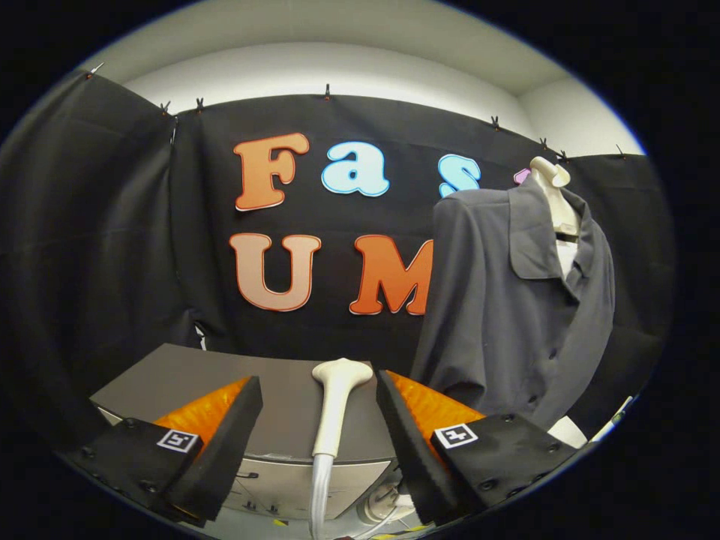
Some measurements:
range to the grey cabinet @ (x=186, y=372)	15in
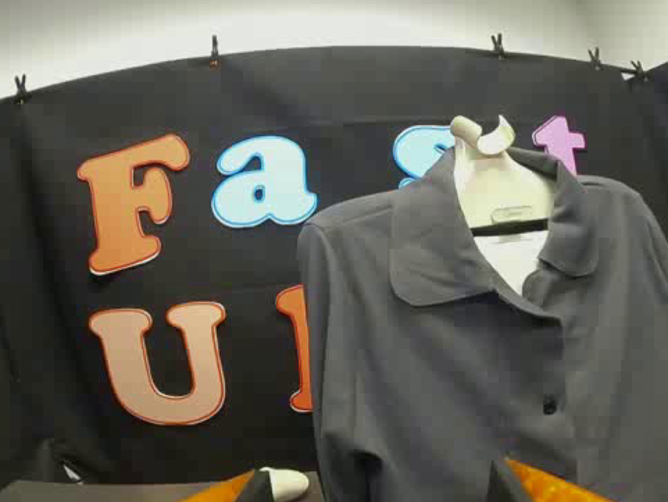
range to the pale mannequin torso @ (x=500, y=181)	19in
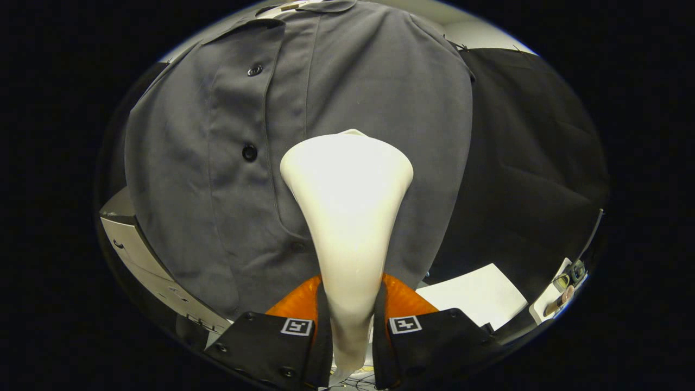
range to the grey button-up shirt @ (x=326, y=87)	5in
